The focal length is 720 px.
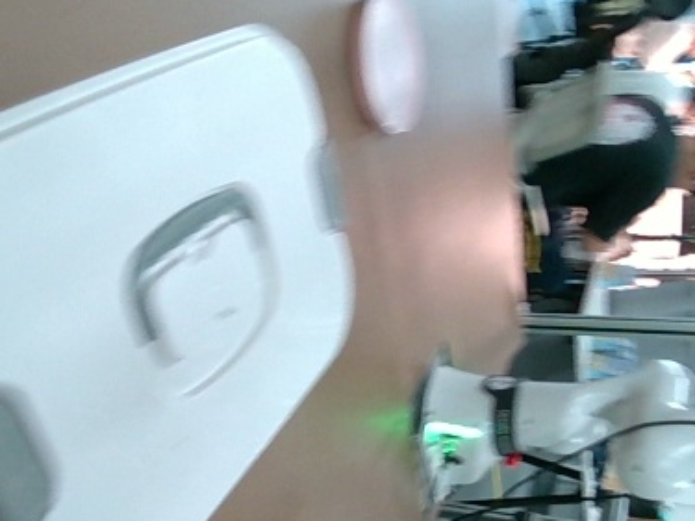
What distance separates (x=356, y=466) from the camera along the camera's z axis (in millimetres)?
945

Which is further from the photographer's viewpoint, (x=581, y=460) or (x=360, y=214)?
(x=581, y=460)

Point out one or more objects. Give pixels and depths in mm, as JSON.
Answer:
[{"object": "box", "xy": [112, 334], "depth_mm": 324}]

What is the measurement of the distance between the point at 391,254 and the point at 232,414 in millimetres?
675

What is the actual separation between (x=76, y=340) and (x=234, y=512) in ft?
1.420

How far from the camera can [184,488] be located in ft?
1.210

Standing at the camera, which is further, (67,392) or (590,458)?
(590,458)

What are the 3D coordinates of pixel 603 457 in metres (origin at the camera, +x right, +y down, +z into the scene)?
(0.388, 0.300, 1.089)

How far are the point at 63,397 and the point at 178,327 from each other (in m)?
0.081

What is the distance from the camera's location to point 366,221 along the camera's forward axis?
980 mm

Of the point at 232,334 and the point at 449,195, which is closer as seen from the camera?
the point at 232,334

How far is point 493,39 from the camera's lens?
5.151 feet

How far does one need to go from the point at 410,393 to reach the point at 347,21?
55.6cm

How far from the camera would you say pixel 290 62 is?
470 mm

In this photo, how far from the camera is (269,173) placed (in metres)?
0.442

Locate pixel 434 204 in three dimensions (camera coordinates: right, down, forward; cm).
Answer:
(14.4, -9.0, 123.9)

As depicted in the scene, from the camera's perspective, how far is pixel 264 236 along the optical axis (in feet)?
1.439

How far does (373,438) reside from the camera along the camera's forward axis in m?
0.993
